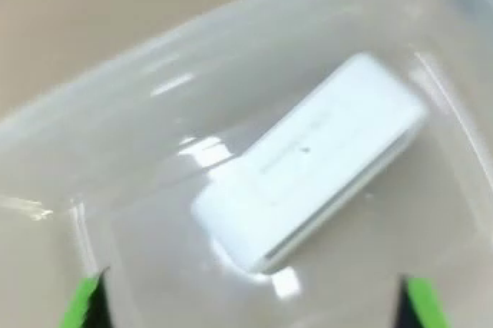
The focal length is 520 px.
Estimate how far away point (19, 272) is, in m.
0.292
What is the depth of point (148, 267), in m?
0.339
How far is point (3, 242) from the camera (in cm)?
28.8
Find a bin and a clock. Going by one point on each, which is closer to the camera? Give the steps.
Bin: at (25, 202), depth ≈ 31.4 cm
Clock: at (310, 161), depth ≈ 26.4 cm
Depths: 26.4 < 31.4
Closer to the camera: clock
